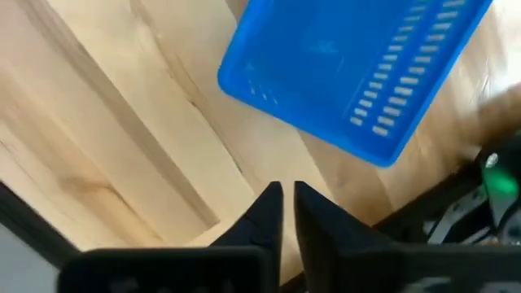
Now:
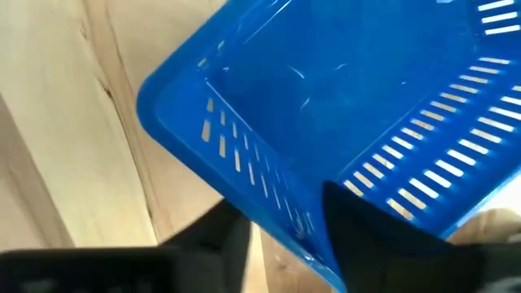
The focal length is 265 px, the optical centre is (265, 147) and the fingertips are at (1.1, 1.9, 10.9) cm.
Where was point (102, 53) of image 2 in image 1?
[183, 82]
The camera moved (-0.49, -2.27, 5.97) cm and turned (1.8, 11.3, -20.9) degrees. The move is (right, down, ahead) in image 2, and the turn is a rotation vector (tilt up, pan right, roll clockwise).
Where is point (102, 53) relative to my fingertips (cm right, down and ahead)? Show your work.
In image 1: (183, 82)
Lens distortion: small
Without the rotation = (183, 82) rotated by (-1.8, -11.3, 20.9) degrees = (154, 50)
Disparity in x = 154 − 102 = 52 px
Pixels from centre = 154 − 265 = -111 px
Depth = (focal length × move right − pixels from centre × move ahead) / disparity = (265 × (-0.49) − (-111) × 5.97) / 52 = (-129.85 − (-662.67)) / 52 = 532.82 / 52 = 10.2 cm
Right of the camera ≈ -6.4 cm
Down from the camera ≈ -3.7 cm
Offset = (right, down, depth) − fingertips = (-6.4, -3.7, 10.2) − (1.1, 1.9, 10.9) = (-7.5, -5.6, -0.7) cm
Would closing now pinch that exact spot? no
